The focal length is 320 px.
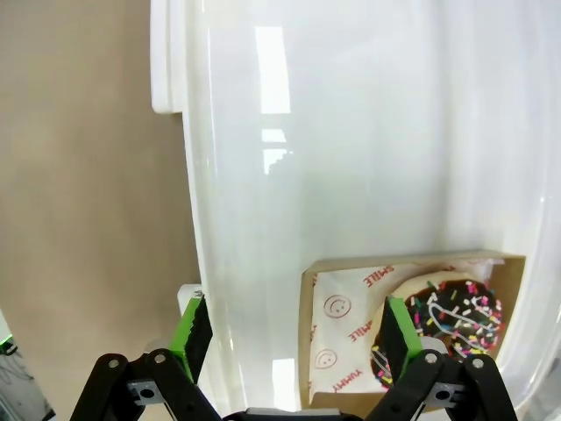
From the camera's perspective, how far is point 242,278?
19.9 centimetres

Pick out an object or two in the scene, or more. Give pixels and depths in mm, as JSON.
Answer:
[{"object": "sprinkled chocolate donut", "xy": [451, 327], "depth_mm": 161}]

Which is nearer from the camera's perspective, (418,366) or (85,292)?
(418,366)

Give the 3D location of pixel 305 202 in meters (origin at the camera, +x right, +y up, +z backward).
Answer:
(0.012, 0.009, -0.185)

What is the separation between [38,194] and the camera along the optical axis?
190 millimetres

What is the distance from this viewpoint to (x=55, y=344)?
231 millimetres

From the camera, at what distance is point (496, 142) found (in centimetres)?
17.0

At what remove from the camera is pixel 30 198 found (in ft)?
0.626

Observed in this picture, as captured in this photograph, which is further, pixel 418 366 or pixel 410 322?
pixel 410 322

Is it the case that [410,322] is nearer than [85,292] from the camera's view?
Yes

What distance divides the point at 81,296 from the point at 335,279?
0.197 m

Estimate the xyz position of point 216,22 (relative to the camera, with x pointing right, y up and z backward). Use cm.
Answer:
(-3.9, 11.1, -15.5)

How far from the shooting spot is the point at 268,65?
0.163 meters

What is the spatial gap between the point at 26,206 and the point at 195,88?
0.561ft

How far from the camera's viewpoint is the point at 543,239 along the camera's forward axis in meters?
0.187

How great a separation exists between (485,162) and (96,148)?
25.2cm

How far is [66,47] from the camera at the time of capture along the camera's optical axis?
15.9 cm

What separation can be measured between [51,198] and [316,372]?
0.237m
